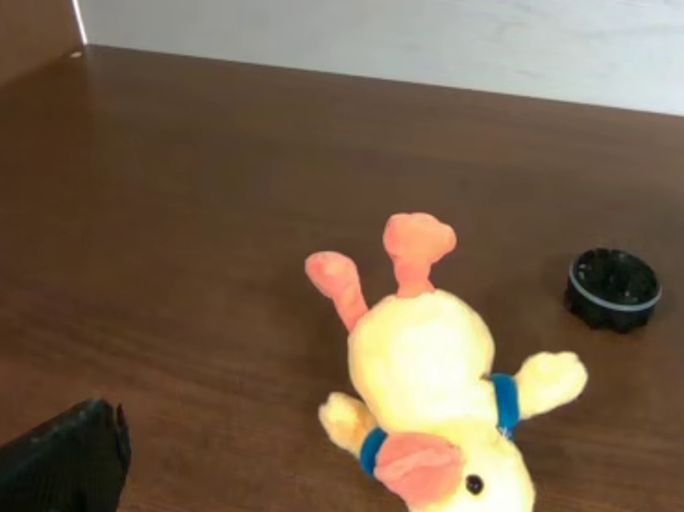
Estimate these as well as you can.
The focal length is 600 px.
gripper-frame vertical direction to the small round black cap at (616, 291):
down
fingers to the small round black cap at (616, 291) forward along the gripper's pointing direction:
226 mm
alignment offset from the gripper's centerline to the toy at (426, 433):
right: 5 mm, then down: 102 mm
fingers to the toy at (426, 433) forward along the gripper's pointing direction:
97 mm
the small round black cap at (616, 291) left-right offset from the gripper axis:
right: 118 mm
